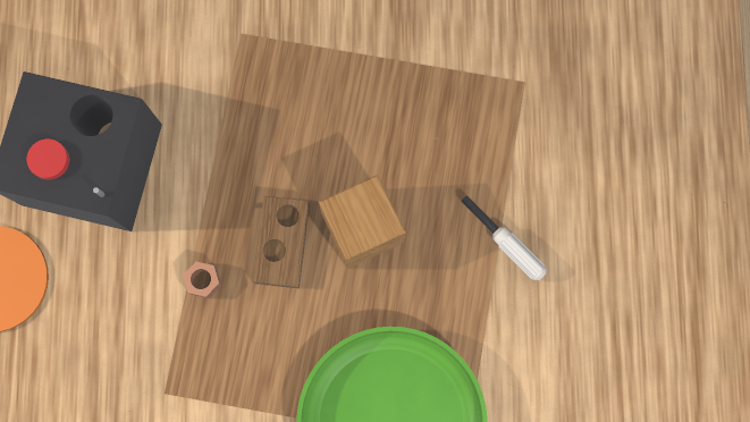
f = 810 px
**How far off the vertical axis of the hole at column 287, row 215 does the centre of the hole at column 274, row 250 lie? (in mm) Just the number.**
30

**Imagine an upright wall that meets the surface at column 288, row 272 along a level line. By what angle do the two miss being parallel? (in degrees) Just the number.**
90

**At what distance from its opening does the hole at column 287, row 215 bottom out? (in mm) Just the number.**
9

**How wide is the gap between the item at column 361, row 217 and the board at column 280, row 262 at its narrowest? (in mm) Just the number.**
11

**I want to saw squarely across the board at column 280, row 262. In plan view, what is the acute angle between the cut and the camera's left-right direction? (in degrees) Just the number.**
3

